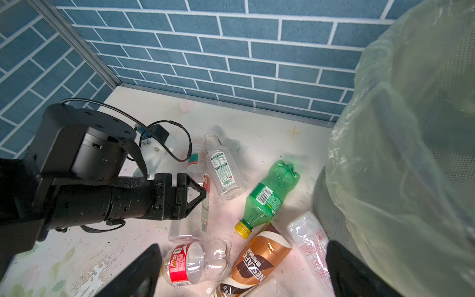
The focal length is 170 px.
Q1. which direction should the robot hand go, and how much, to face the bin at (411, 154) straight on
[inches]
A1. right 3.6, up 1.9

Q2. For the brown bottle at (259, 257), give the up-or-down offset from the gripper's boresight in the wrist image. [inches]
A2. down 6.9

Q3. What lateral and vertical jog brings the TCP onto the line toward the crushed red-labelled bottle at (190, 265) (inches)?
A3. left 3.3, down 7.4

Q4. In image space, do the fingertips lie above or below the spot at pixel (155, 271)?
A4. Above

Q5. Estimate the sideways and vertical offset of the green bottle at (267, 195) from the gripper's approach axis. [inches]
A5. right 2.0, down 4.6

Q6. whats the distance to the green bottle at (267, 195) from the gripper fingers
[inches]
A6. 8.9

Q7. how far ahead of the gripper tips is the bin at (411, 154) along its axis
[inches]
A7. 0.6

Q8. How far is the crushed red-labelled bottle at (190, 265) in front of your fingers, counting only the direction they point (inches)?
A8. 4.3

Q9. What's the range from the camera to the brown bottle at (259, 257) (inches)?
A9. 10.8

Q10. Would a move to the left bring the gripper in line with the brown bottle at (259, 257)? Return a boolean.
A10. False

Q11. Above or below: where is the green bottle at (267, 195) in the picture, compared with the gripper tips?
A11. Above

